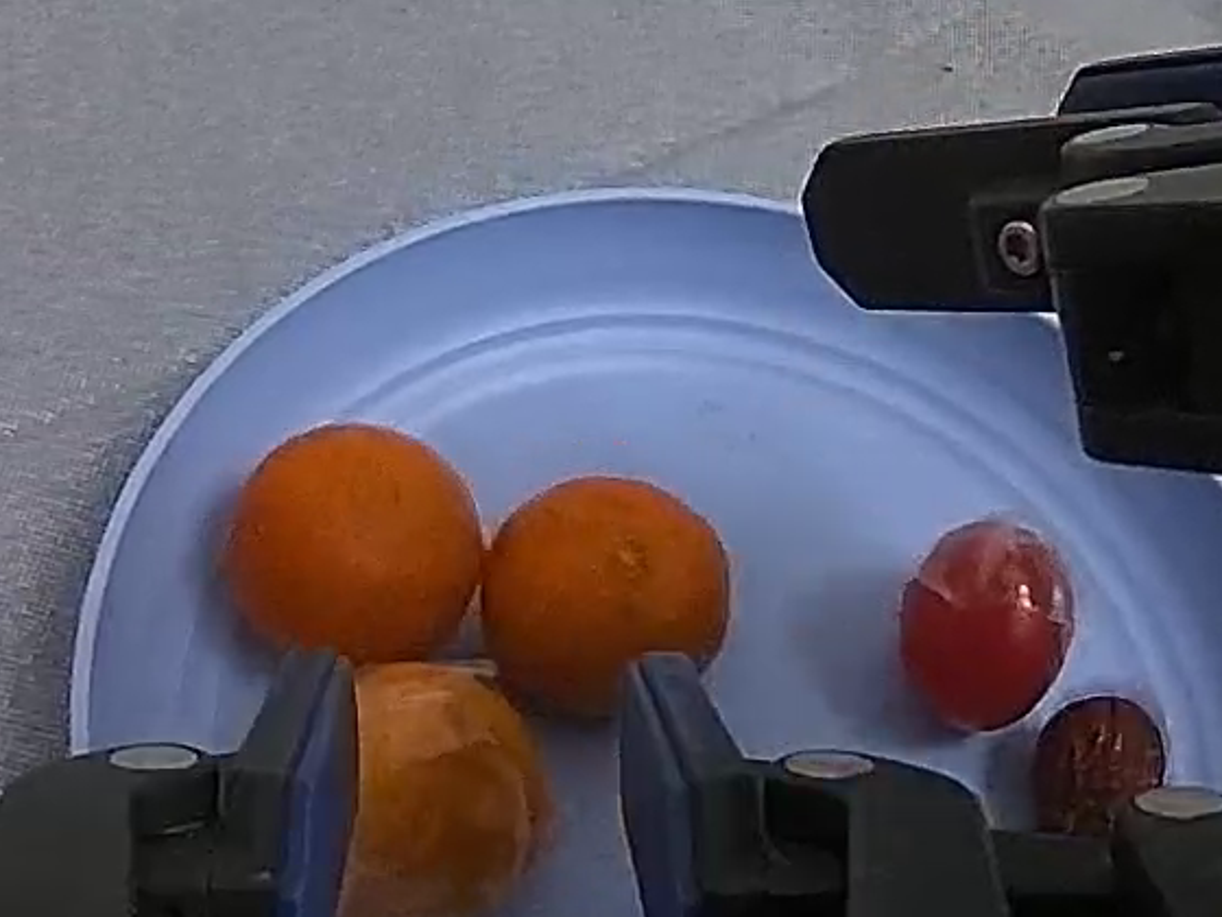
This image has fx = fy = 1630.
- To guide a person at the camera from the orange at [354, 538] to the red fruit at [985, 616], do I say go left or right?
- right
- Suppose a sheet of paper hides the photo's left half. Would most of the orange at [354, 538] be hidden?
- yes
